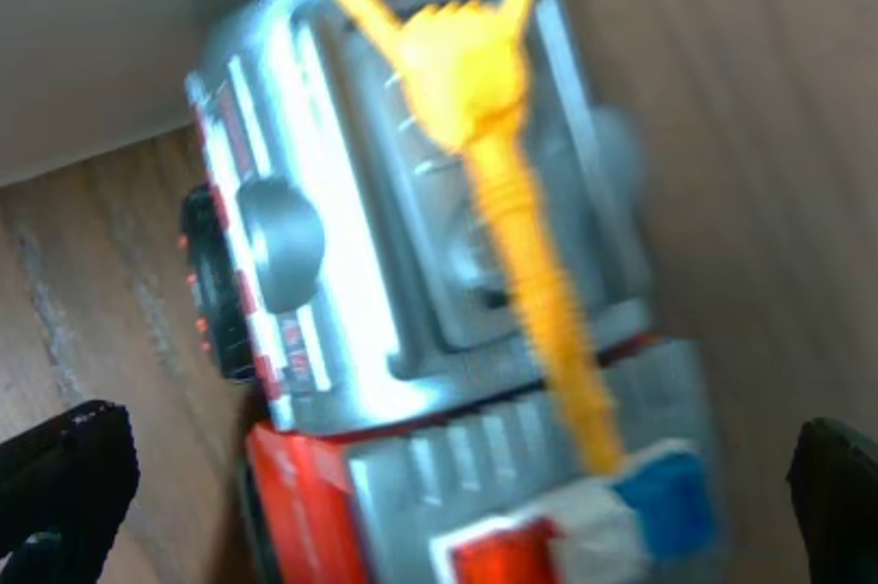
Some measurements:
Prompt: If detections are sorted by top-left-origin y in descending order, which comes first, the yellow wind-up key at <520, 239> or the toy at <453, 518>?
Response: the toy

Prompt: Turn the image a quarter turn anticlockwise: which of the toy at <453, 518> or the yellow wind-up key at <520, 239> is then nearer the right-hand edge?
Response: the toy

